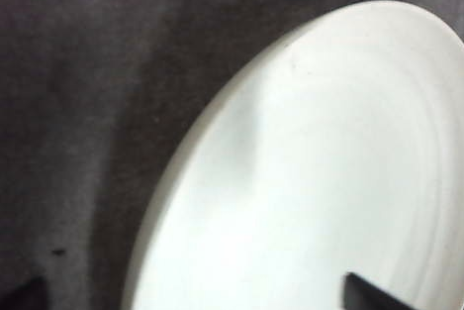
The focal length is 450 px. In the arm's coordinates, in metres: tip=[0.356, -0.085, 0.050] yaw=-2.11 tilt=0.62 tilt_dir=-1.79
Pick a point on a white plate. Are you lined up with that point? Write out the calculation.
White plate: pixel (339, 158)
Going straight down, the gripper lands at: (160, 264)
Gap right in the picture ~ 0.089 m
Gap up in the picture ~ 0.026 m
Picture right, in the arm's axes = (cos(yaw), sin(yaw)) = (cos(-2.11), sin(-2.11)) = (-0.513, -0.858)
Picture up, in the arm's axes = (-sin(yaw), cos(yaw)) = (0.858, -0.513)
Move = gap right * picture right + gap up * picture up = 0.089 * (-0.513, -0.858) + 0.026 * (0.858, -0.513) = (-0.023, -0.090) m
New position = tip + move = (0.356, -0.085) + (-0.023, -0.090) = (0.333, -0.175) m
Length of the move = sqrt((-0.023)**2 + (-0.090)**2) = 0.093 m
Lined up (within 0.02 m)? 0.093 >= 0.02, so no
